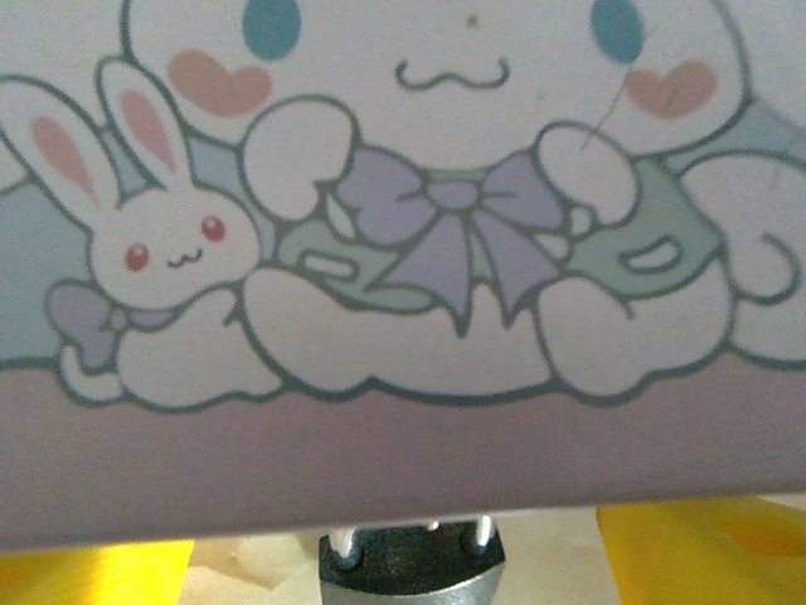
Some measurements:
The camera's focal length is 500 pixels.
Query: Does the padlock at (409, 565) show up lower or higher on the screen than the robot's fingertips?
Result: Lower.
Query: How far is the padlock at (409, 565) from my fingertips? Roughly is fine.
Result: Approximately 0.02 meters.
